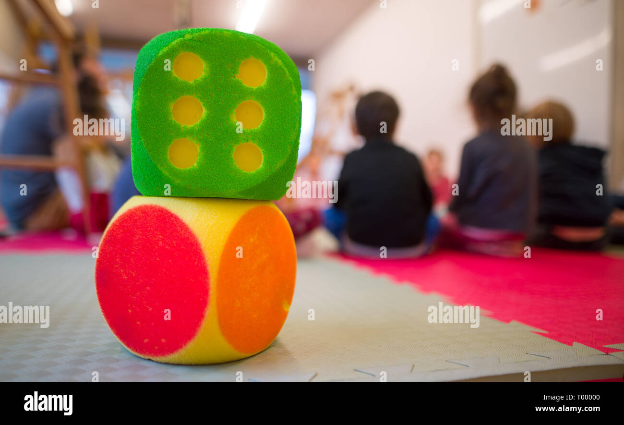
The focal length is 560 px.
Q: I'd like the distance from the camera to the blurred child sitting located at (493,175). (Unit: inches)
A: 60.3 in.
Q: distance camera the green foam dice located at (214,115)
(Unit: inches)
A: 23.3 in.
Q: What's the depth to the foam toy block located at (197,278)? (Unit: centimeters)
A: 57.7 cm.
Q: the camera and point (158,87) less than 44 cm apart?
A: No.
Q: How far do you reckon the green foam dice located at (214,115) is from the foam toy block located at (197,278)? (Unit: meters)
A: 0.171 m.
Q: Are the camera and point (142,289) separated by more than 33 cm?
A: Yes.
